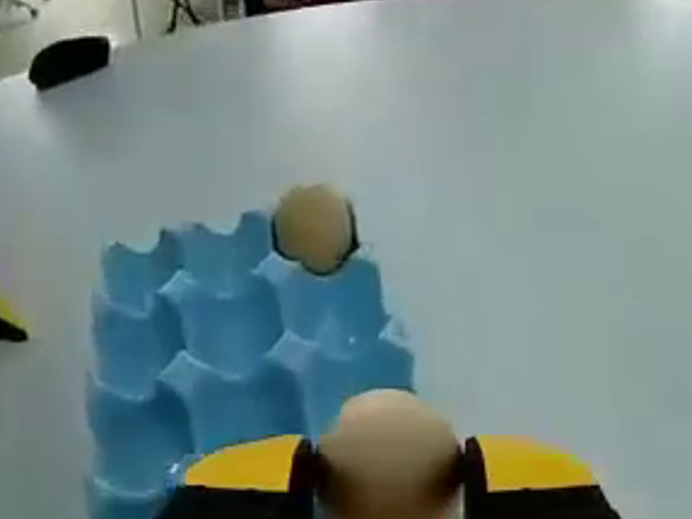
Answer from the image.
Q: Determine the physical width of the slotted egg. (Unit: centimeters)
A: roughly 4.1 centimetres
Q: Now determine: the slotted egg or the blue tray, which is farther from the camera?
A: the slotted egg
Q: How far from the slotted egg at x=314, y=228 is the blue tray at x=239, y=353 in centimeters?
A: roughly 7.1 centimetres
